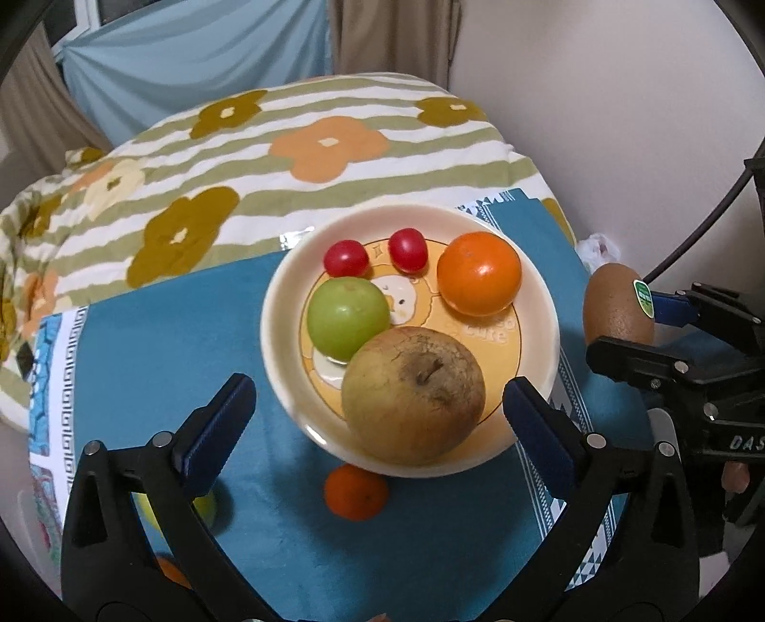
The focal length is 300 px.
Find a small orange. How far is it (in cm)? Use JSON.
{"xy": [479, 268], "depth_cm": 18.1}
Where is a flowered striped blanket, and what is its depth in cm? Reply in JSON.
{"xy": [229, 180], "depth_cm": 57.4}
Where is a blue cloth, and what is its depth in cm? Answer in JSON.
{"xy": [158, 350], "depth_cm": 19.6}
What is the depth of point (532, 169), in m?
0.575
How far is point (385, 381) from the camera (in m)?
0.124
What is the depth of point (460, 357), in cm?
13.8
